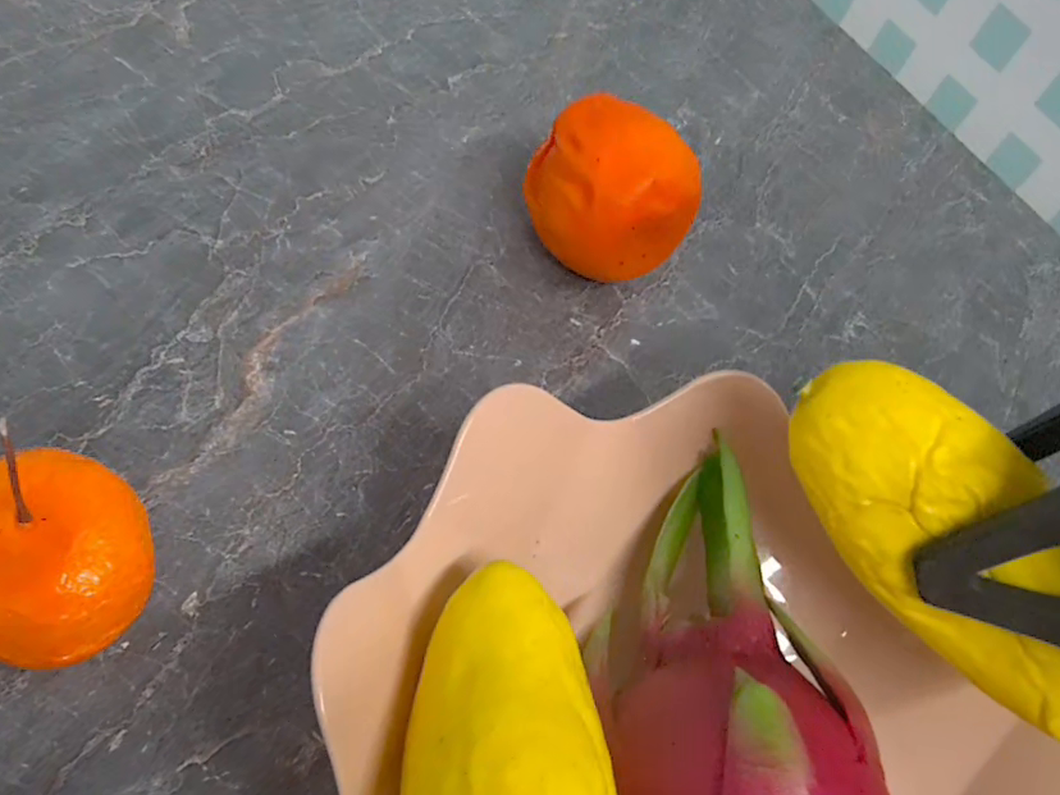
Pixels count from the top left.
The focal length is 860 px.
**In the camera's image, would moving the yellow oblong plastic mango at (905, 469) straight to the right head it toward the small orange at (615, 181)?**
No.

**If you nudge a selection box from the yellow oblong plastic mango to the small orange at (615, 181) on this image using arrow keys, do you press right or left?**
Left.

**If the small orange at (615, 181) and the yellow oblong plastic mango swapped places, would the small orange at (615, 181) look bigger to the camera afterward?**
Yes.

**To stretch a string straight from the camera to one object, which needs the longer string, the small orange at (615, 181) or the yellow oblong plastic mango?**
The small orange.

